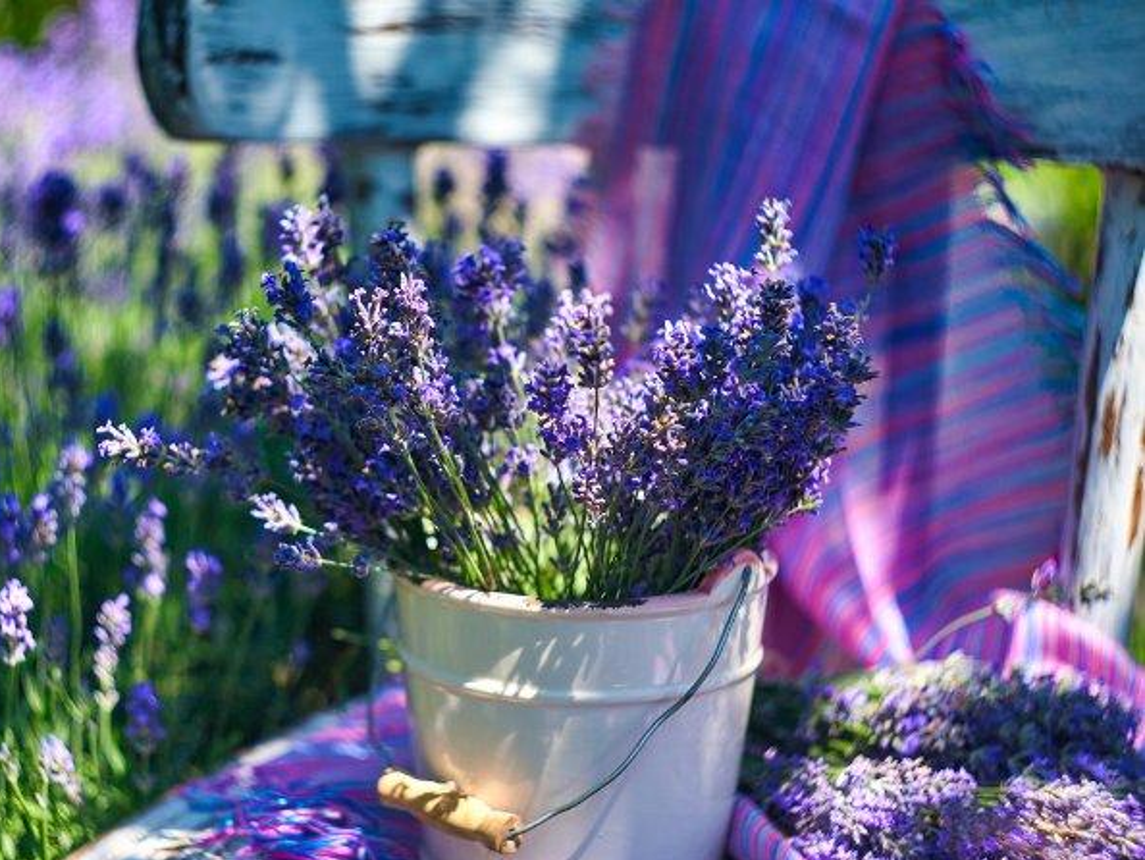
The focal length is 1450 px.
Compared to 50 mm, is the wooden grip on handle wider? True or false?
Answer:
false
How far is the wooden grip on handle from where the picture was taken (millimeters)?
Answer:
555 mm
Give the true size of the bucket rim along its longest axis. I need it in millimeters.
Answer:
139 mm
